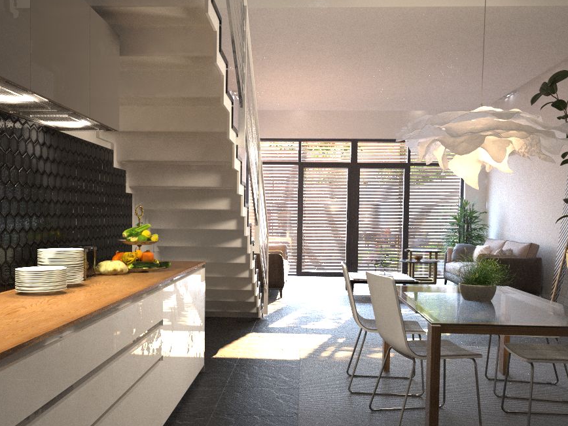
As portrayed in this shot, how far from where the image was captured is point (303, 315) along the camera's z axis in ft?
24.0

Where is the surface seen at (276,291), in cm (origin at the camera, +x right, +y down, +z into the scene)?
(-13, 132, 967)

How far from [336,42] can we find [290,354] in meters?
4.03

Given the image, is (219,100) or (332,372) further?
(332,372)

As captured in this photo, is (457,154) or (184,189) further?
(184,189)

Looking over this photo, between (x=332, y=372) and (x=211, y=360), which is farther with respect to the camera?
(x=211, y=360)

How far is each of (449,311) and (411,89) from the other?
7169mm

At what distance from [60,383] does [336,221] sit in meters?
10.7

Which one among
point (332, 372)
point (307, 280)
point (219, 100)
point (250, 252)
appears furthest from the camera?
point (307, 280)

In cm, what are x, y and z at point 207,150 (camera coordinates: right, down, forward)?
(-55, -45, 419)

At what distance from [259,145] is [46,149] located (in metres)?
2.71

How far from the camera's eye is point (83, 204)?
3.59m

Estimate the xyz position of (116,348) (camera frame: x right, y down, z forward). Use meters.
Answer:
(-0.71, 0.57, 2.40)

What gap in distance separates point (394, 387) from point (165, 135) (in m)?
2.47

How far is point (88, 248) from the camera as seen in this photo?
3257 mm

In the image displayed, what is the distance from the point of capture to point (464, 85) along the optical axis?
958 centimetres

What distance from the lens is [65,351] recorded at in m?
1.88

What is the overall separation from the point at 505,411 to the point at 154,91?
9.92ft

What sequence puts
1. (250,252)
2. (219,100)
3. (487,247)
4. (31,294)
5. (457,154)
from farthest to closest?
(487,247) > (250,252) > (219,100) > (457,154) > (31,294)

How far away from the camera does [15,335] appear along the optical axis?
169cm

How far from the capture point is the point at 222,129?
3.89m

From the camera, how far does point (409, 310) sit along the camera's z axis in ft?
25.9

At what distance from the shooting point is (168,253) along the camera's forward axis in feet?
18.6
